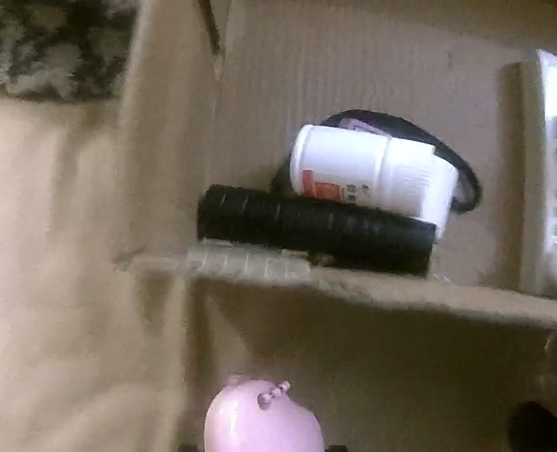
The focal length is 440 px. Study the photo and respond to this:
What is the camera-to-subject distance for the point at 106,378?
15.4cm

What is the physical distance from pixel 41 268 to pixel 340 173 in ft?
0.422

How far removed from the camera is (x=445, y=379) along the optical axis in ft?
0.525

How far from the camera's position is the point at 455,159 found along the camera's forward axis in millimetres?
188

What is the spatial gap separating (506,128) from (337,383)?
0.489ft

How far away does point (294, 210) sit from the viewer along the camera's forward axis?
0.524 ft

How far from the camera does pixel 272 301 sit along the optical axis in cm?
16.9

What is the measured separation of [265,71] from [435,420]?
0.167 meters

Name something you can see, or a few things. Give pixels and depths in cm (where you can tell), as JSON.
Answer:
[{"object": "beige cover", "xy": [3, 320], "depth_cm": 16.1}, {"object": "cardboard box", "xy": [409, 283]}, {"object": "black ridged cylinder", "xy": [316, 228], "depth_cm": 15.6}, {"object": "white bottle", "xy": [374, 170], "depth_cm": 15.3}]

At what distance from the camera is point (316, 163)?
15.7cm

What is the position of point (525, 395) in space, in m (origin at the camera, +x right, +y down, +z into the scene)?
(0.108, 0.066, 0.158)

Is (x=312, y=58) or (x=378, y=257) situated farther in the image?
(x=312, y=58)

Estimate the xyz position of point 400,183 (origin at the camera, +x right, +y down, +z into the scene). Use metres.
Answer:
(0.042, -0.016, 0.152)

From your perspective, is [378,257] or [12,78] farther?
[12,78]

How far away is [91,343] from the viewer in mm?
159

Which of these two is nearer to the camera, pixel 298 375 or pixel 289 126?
pixel 298 375

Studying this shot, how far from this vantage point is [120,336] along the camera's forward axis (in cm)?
16.1

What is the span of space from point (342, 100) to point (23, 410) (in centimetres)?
19.2
